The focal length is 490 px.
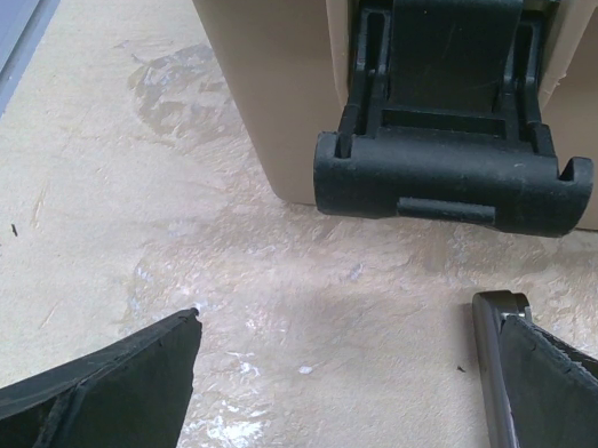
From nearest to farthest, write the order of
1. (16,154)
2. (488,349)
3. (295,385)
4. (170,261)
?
(488,349) → (295,385) → (170,261) → (16,154)

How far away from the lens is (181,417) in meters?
0.14

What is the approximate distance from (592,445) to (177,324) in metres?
0.10

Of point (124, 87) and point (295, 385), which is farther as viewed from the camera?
point (124, 87)

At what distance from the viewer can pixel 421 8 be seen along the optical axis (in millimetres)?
113

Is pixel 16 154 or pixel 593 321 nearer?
pixel 593 321

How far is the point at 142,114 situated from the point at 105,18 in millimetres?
96

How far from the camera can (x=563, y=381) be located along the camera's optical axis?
3.63 inches

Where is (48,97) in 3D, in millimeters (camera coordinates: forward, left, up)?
(331, 151, 77)

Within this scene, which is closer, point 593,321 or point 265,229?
point 593,321

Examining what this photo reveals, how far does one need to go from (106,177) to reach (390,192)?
23.8cm

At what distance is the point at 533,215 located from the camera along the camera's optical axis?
87 millimetres

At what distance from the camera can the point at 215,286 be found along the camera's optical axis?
25.1 cm

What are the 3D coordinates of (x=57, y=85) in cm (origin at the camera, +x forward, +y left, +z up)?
(33.5, 14.8, 8.6)

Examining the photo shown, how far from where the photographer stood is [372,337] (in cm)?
22.6

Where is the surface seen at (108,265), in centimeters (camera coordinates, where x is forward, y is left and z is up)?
(26.5, 9.5, -2.1)

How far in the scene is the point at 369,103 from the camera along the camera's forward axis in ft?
0.40

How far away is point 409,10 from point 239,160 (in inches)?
7.24

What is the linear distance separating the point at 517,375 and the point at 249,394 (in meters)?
0.13

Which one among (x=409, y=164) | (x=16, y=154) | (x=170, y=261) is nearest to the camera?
(x=409, y=164)

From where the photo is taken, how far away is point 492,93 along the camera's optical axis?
0.12 m

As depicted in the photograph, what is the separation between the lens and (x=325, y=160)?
90 millimetres

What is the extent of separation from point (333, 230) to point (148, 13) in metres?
0.21
